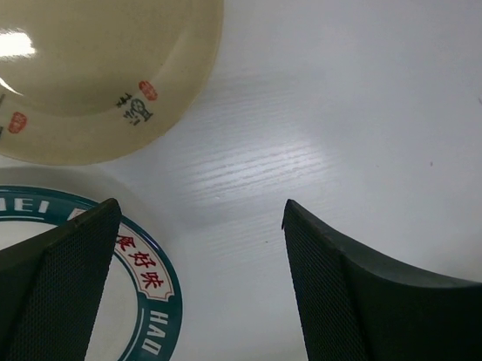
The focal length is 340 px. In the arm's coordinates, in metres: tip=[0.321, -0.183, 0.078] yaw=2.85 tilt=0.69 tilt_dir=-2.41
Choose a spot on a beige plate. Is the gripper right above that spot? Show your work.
Beige plate: at (72, 57)
Going straight down, the gripper lands at: (160, 162)
Error right in the image ≈ -0.043 m
Error up in the image ≈ 0.061 m
Image right, in the arm's axes = (cos(yaw), sin(yaw)) = (cos(2.85), sin(2.85)) = (-0.958, 0.287)
Image up, in the arm's axes = (-sin(yaw), cos(yaw)) = (-0.287, -0.958)
Move = error right × image right + error up × image up = -0.043 × (-0.958, 0.287) + 0.061 × (-0.287, -0.958) = (0.024, -0.071) m
Goal = tip + move = (0.321, -0.183) + (0.024, -0.071) = (0.345, -0.254) m
Length of the move = √(0.024² + (-0.071)²) = 0.075 m
Lined up (within 0.02 m)? 0.075 ≥ 0.02, so no
